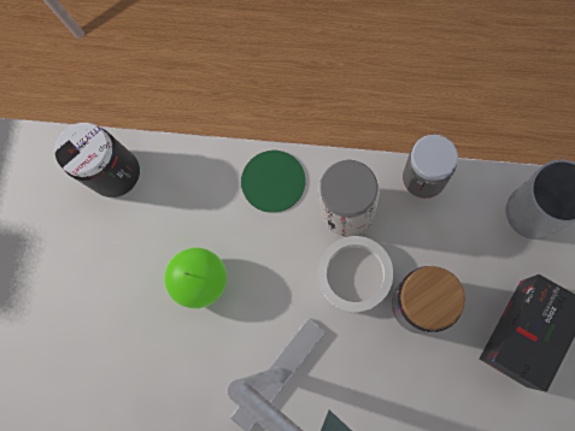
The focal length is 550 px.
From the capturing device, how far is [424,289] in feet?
2.012

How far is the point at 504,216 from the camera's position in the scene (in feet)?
2.407

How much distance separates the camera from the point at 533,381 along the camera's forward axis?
61.4 cm

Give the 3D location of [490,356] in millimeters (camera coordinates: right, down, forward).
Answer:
(245, 171, 646)

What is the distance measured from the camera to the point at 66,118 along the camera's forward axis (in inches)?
60.85

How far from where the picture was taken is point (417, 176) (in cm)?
68.1

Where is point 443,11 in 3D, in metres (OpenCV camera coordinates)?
(0.433, -0.567, 1.509)

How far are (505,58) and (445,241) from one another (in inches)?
36.91

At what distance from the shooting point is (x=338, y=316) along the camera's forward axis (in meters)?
0.726

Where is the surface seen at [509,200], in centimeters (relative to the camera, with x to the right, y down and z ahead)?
(30.0, -2.1, 72.6)

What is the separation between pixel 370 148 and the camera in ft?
4.718

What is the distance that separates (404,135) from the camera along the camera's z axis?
4.715 feet

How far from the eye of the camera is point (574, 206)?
0.683m
